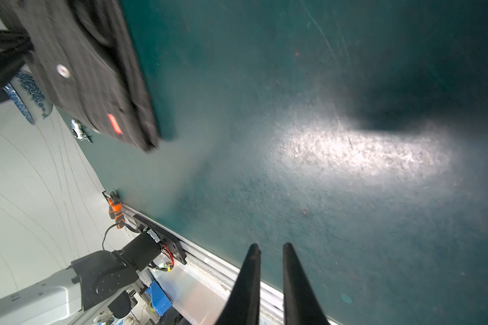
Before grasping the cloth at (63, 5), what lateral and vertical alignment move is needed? 18.7cm left and 11.1cm up
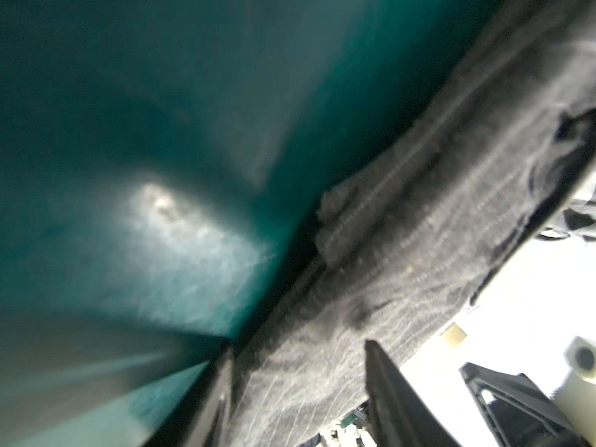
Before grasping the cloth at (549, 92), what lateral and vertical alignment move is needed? 4.9cm right and 8.6cm up
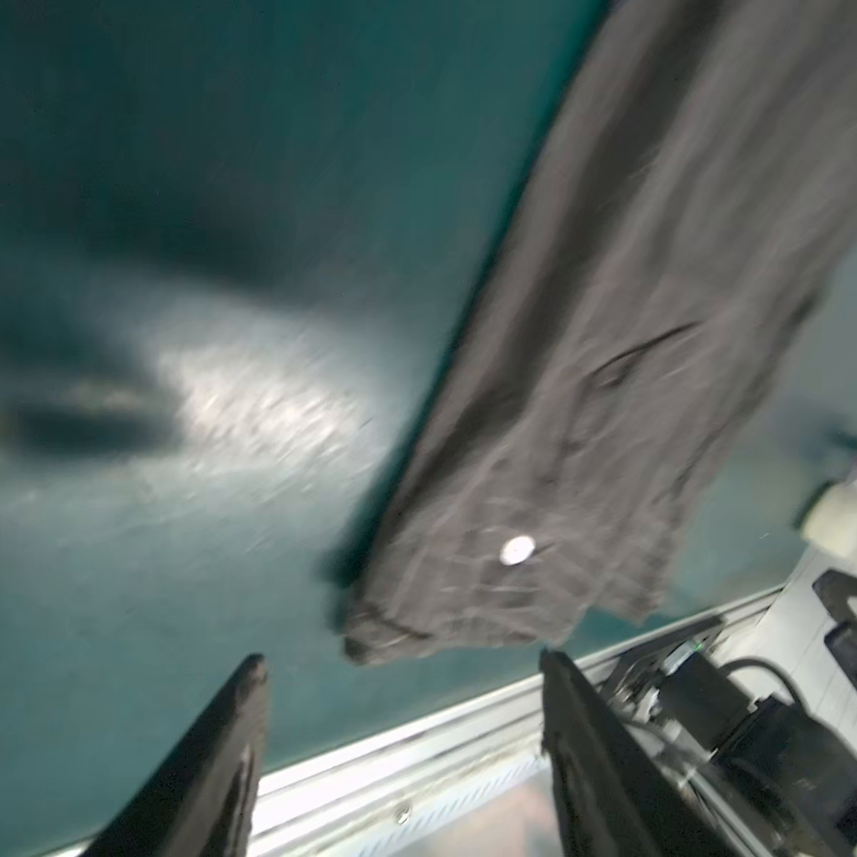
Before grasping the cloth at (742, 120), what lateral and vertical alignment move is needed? 11.1cm right and 9.8cm up
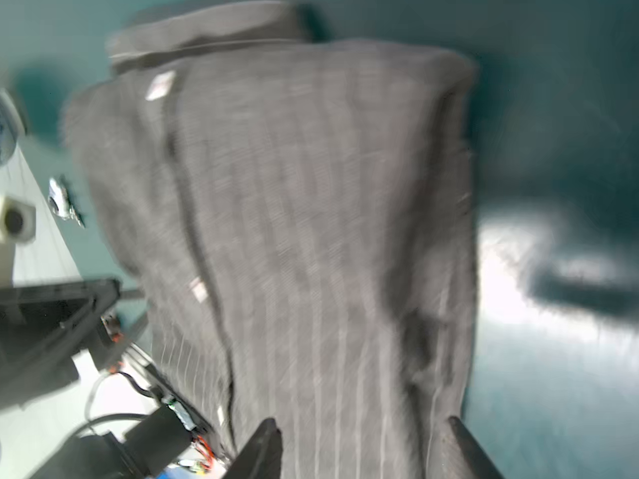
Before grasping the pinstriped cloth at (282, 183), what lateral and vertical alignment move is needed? 2.1cm left and 5.4cm up
